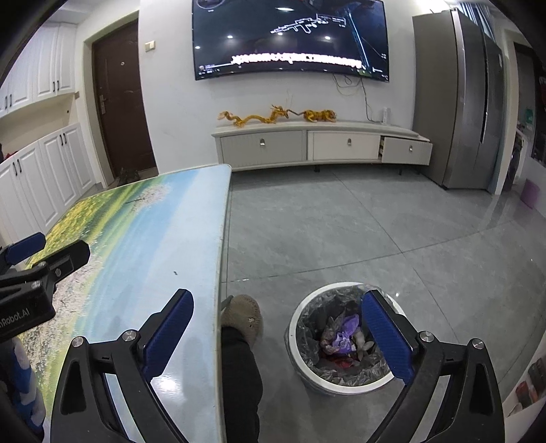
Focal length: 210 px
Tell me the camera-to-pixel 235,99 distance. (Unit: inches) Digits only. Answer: 52.4
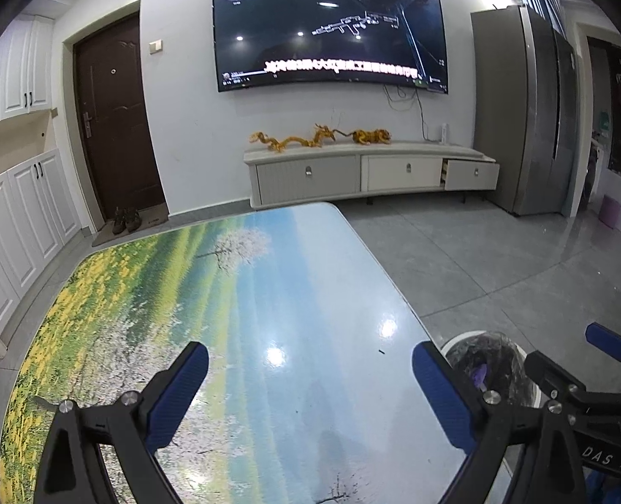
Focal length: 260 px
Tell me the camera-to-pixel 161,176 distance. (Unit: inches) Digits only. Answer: 56.8
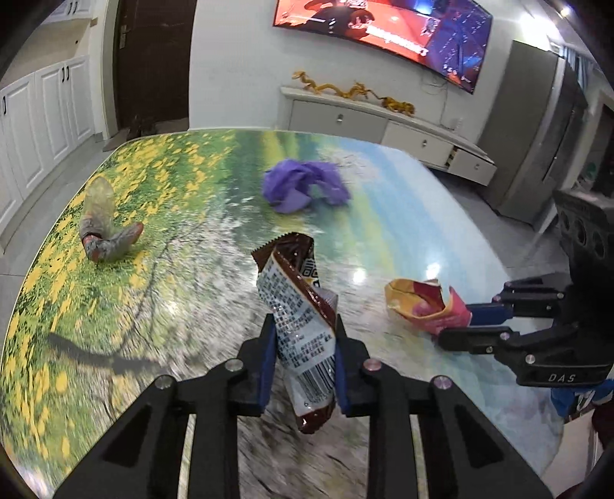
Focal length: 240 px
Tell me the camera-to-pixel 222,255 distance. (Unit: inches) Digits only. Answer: 7.0
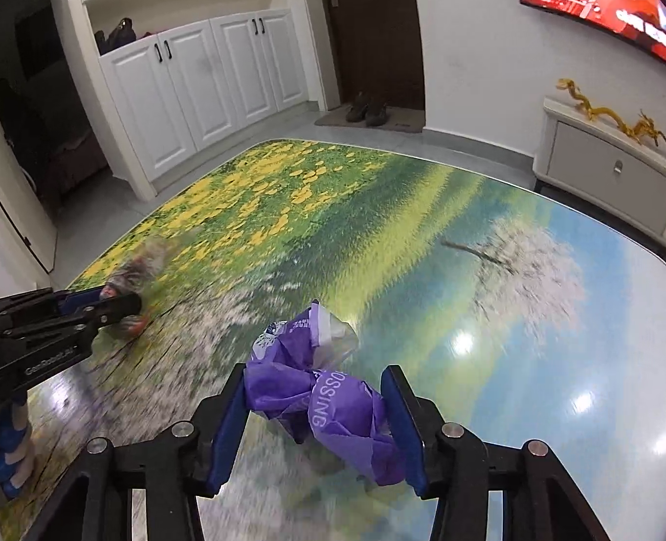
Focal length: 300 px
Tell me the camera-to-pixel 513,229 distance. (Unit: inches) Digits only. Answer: 8.5
